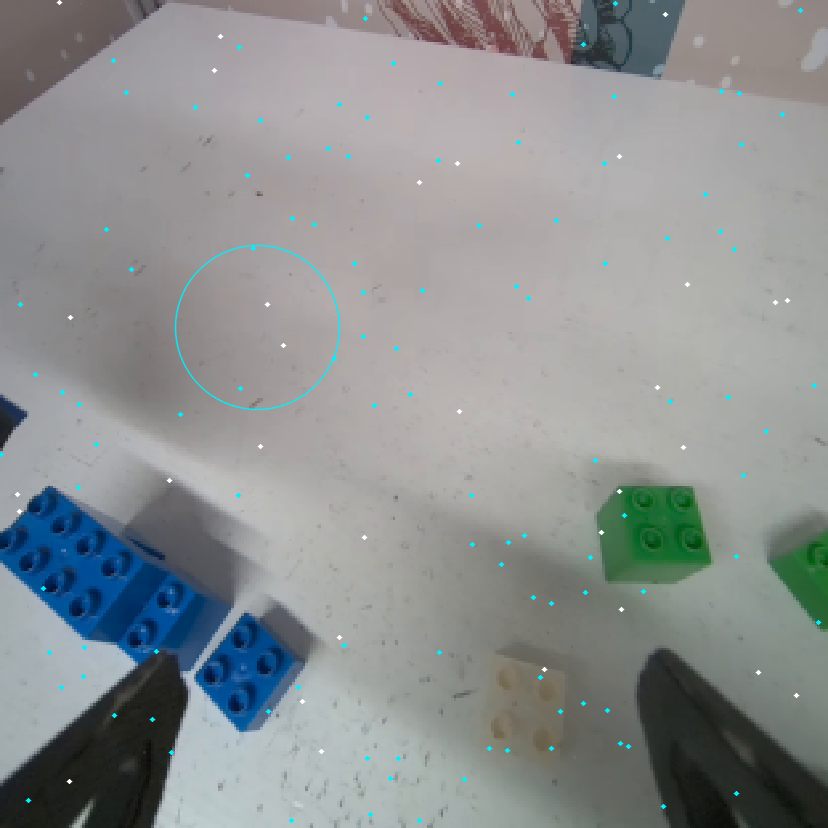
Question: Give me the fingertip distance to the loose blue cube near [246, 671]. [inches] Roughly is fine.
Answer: About 5 inches straight-line.

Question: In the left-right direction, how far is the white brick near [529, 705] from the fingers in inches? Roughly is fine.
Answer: About 2 inches to the right, I think.

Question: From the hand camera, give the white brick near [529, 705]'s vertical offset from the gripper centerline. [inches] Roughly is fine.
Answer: Nudge it 4 inches down.

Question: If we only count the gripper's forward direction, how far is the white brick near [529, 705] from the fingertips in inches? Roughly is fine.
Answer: Roughly 2 inches ahead of the tips.

